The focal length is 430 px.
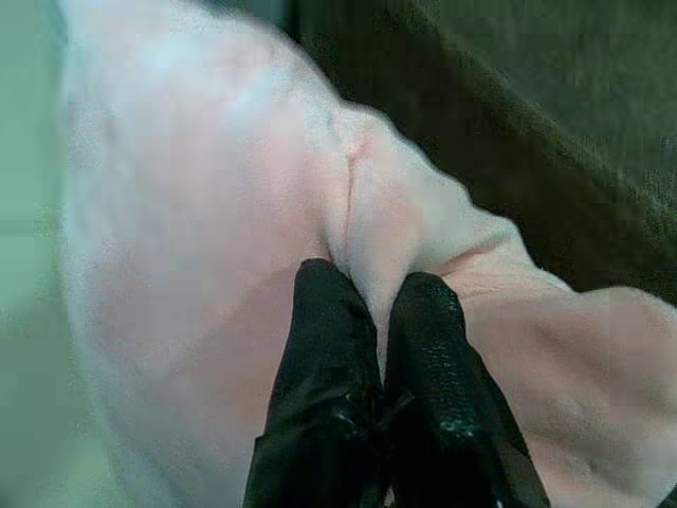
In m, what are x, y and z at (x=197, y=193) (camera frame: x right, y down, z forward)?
(-0.040, -0.016, 0.120)

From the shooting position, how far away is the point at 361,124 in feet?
0.38

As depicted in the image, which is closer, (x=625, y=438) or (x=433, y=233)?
(x=625, y=438)

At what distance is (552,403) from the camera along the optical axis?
77 millimetres

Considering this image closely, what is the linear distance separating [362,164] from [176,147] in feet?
0.20

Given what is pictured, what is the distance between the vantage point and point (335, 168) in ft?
0.32

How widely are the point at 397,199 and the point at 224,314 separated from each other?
5.6 cm

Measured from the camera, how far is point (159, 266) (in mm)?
130

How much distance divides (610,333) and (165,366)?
0.368 ft

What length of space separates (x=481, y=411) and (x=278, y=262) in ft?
0.20

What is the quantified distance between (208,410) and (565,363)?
8.5 centimetres

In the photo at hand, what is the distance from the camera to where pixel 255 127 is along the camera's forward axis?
112 millimetres

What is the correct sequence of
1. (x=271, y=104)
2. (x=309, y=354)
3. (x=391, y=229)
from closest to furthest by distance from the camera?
(x=309, y=354) → (x=391, y=229) → (x=271, y=104)

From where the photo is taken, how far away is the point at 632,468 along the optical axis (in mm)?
71

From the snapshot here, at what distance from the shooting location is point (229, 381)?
111mm

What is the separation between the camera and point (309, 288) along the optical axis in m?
0.08

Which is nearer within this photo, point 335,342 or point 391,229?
point 335,342

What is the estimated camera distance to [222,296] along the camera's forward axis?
0.383 ft

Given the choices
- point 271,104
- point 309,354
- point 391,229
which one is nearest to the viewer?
point 309,354

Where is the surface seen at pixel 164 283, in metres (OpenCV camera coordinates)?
(-0.052, 0.010, 0.128)

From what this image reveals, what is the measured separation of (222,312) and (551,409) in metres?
0.08

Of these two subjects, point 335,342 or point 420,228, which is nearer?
point 335,342

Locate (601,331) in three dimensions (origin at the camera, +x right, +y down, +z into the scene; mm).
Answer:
(46, 14, 75)
